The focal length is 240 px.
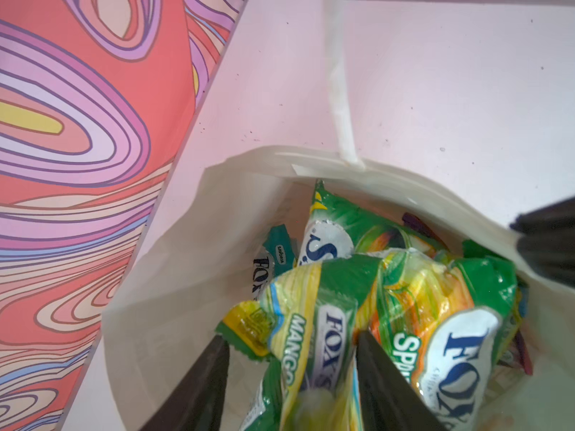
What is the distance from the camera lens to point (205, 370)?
75 millimetres

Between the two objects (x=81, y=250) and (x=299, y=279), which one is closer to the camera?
(x=299, y=279)

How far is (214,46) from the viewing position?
0.53 meters

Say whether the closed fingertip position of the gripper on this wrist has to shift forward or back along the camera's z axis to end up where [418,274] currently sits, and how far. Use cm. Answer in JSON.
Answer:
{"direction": "forward", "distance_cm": 2.1}

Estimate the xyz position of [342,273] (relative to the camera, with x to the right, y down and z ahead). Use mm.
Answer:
(25, 24, 109)

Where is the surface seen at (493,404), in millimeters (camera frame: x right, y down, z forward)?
(137, 118, 161)

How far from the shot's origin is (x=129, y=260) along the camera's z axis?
1.758 ft

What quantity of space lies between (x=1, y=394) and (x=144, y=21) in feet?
2.15

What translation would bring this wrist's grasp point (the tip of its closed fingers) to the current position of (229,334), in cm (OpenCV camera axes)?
(-2.3, -0.4, 0.4)

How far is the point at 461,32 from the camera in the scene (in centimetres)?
34.2

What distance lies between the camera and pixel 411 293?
0.373ft

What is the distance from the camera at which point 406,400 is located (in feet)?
0.21

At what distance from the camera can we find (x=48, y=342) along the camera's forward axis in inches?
18.15

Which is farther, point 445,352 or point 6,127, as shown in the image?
point 6,127

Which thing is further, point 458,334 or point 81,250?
point 81,250

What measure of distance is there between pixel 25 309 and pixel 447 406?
606 mm

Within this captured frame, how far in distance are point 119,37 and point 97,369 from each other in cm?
58.1

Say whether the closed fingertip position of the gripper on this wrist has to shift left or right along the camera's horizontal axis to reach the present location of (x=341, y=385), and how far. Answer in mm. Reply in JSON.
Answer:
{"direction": "right", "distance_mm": 22}

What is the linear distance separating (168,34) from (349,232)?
509mm

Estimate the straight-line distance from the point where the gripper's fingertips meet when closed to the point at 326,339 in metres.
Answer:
0.02

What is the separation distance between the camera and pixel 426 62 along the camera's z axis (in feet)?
1.16

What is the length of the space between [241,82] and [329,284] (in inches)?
18.95

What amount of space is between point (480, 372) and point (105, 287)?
627 millimetres

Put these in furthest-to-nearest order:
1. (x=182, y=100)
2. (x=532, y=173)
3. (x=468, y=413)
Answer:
1. (x=182, y=100)
2. (x=532, y=173)
3. (x=468, y=413)

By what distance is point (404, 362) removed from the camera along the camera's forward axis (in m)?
0.11

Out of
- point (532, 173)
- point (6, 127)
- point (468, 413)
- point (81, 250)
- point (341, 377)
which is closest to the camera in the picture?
point (341, 377)

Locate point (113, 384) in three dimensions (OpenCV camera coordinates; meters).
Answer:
(-0.100, 0.091, 0.141)
